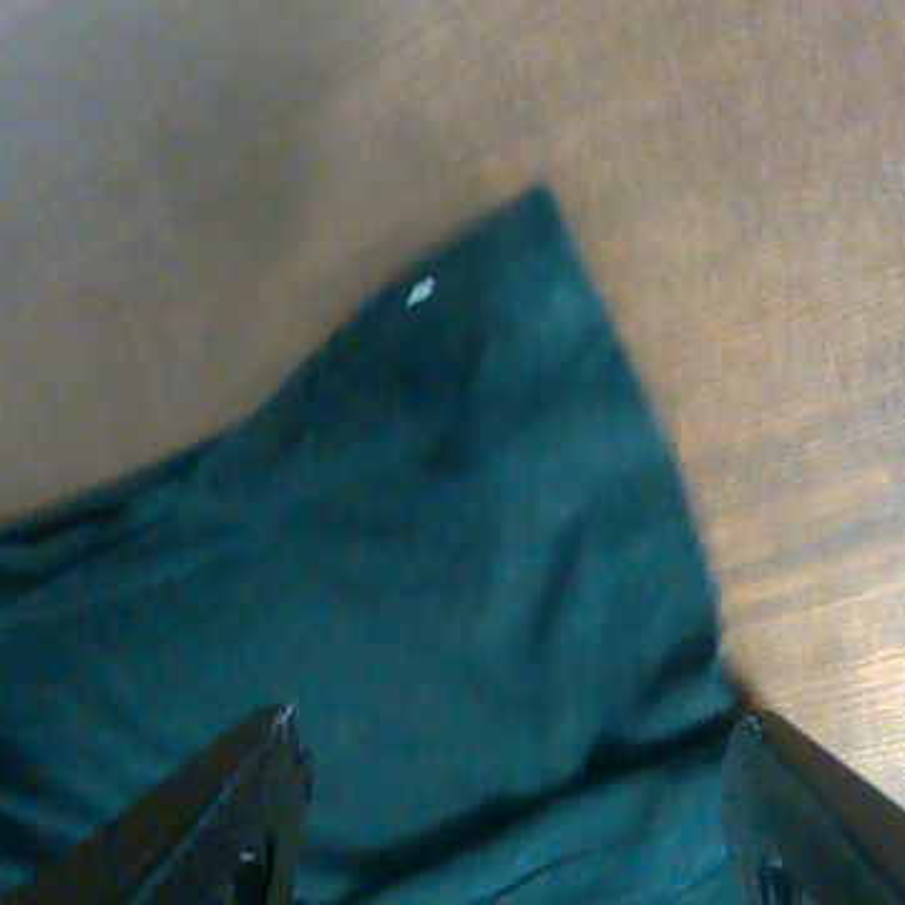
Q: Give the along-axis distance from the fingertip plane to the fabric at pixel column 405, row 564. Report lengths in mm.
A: Roughly 128 millimetres.
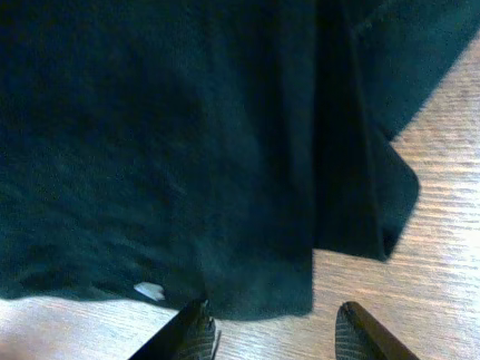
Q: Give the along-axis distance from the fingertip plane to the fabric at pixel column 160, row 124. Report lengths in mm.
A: Roughly 38 millimetres.
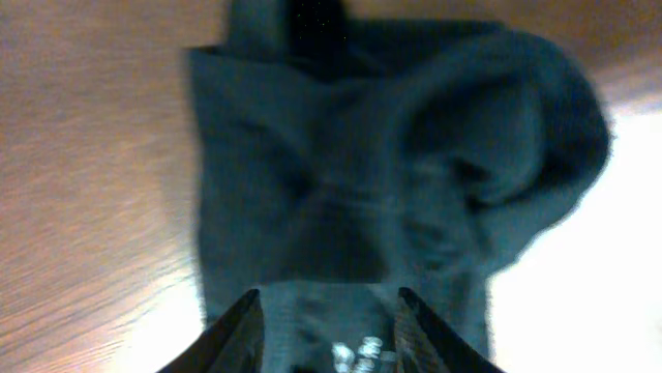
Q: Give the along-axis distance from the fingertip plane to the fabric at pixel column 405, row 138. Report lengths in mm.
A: Roughly 80 millimetres.
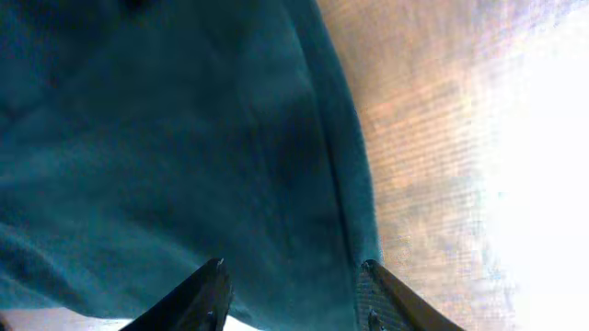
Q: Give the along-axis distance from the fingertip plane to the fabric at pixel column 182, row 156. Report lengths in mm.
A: Roughly 37 millimetres.
